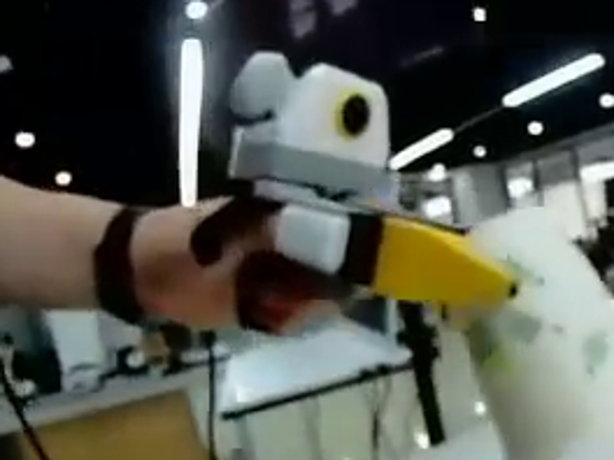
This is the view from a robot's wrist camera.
Q1. Give me the range from the camera to pixel (x=380, y=303).
A1. 671 millimetres or so.

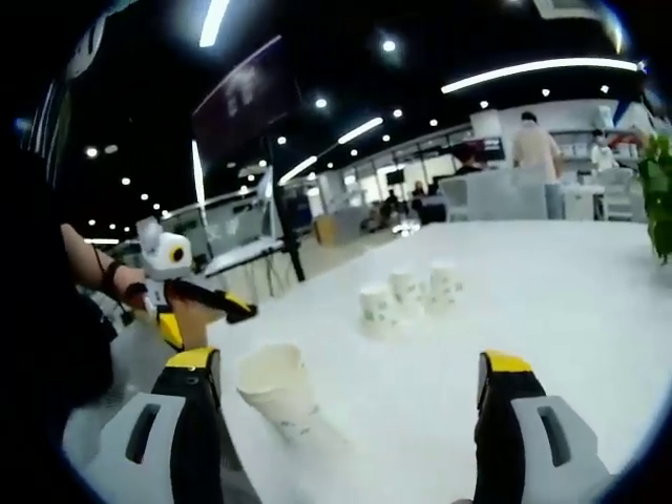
Q2. Give me the range from the camera to pixel (x=452, y=302).
A2. 347 millimetres or so.

